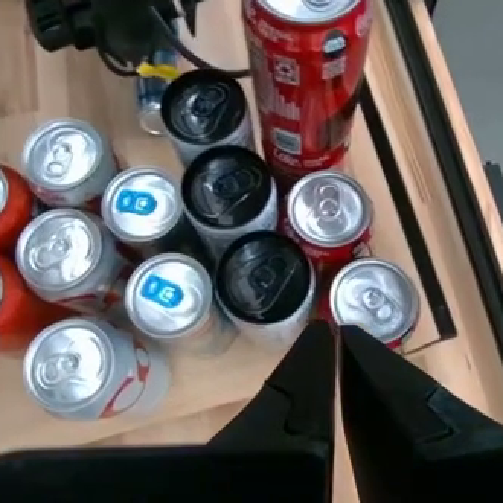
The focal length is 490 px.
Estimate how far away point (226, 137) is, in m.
0.303
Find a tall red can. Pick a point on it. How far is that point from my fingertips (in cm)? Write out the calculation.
Where the fingertips would meet: at (348, 340), depth ~ 10.9 cm
Tall red can: at (307, 17), depth ~ 21.9 cm
Forward = object depth - fingertip depth = 21.9 - 10.9 = 11.0 cm
Right of the fingertips ~ -0.8 cm
Down from the fingertips ~ -12.5 cm
Total distance = sqrt(forward**2 + right**2 + down**2) = sqrt(11.0**2 + (-0.8)**2 + (-12.5)**2) = 16.7 cm
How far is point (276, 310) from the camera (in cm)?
27.1
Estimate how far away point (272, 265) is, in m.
0.279
